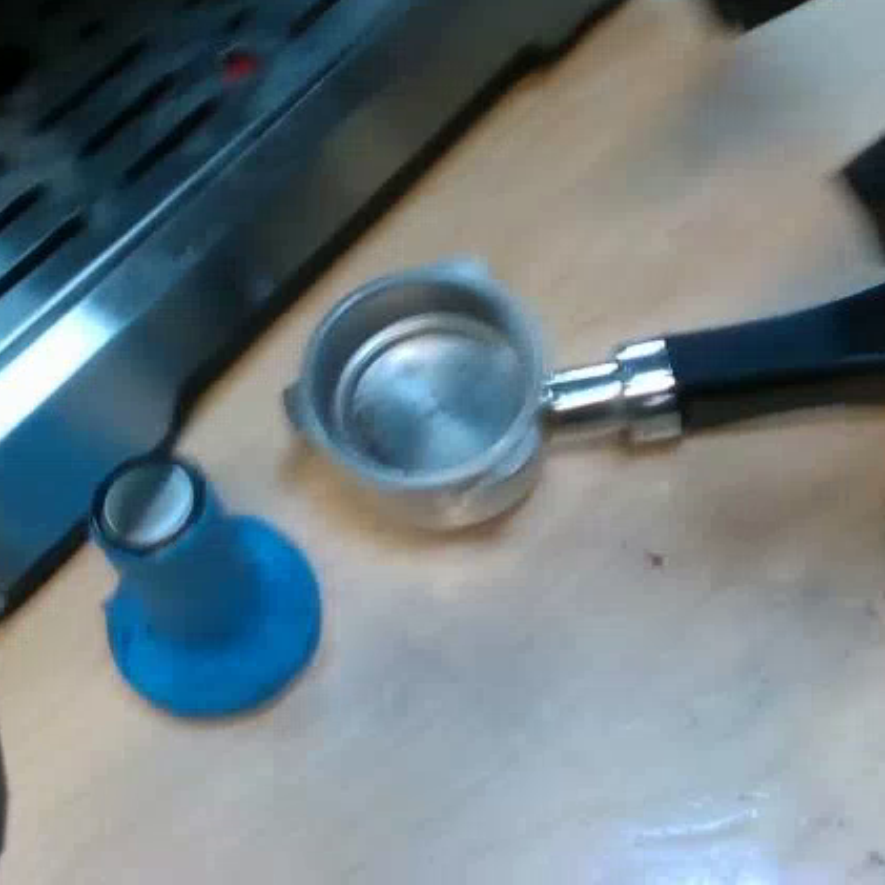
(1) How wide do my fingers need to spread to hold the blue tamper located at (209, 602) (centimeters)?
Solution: I'd say 5cm.
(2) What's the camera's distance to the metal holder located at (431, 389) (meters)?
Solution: About 0.32m.
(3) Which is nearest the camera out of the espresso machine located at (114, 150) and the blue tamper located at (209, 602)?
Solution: It looks like the blue tamper is nearer.
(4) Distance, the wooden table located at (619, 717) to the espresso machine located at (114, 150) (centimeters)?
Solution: I get 19cm.
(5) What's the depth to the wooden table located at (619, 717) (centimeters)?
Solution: Somewhere near 30cm.
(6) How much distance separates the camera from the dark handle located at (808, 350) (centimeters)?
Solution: Depth: 31cm.
